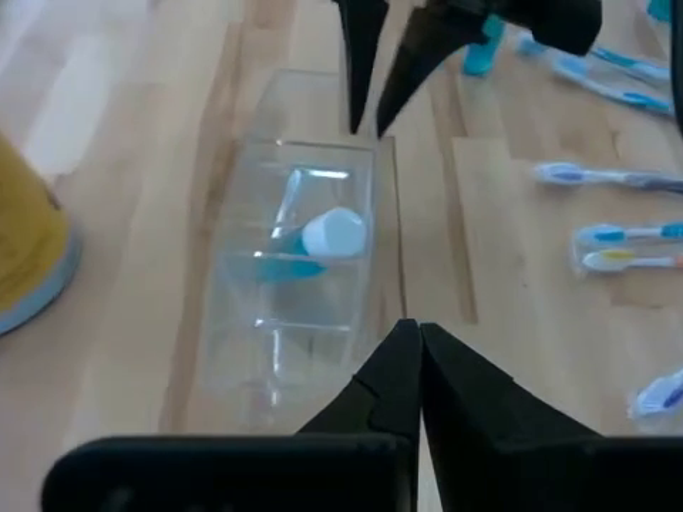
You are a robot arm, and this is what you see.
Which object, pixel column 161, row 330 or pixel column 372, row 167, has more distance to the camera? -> pixel column 372, row 167
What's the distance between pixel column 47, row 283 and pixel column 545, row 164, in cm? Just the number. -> 36.2
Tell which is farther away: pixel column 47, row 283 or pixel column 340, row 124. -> pixel column 340, row 124
